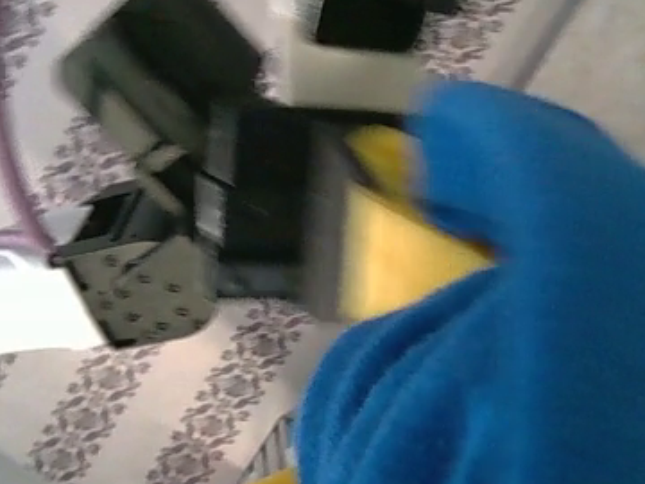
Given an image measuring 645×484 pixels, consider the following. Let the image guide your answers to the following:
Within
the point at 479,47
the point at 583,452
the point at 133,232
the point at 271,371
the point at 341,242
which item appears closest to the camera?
the point at 583,452

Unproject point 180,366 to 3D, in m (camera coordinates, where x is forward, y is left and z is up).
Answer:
(0.825, 0.165, -0.145)

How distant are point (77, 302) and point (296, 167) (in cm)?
16.5

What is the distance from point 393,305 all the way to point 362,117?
0.257 feet

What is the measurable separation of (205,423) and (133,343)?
539 millimetres

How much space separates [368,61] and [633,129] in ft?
1.19

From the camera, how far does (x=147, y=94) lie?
27.6 cm

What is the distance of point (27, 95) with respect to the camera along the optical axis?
720mm

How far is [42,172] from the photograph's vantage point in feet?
2.44

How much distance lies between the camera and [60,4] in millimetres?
700

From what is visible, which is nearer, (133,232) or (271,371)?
(133,232)

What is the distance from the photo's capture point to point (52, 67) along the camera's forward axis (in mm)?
715

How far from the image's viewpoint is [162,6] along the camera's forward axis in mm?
264

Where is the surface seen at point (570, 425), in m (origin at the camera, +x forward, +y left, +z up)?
(0.066, -0.023, -0.017)

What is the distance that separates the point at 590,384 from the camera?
68 mm

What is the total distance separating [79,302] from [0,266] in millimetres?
41

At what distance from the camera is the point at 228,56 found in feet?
0.91

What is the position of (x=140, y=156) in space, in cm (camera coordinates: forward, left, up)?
(29.7, 7.6, 3.6)

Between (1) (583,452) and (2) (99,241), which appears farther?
(2) (99,241)

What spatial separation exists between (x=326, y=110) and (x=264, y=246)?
4.7 centimetres

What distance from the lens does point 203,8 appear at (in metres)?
0.27

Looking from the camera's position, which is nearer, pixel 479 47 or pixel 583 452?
pixel 583 452

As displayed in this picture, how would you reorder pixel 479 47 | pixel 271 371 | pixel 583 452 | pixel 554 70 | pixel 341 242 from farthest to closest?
pixel 271 371 > pixel 479 47 > pixel 554 70 > pixel 341 242 > pixel 583 452
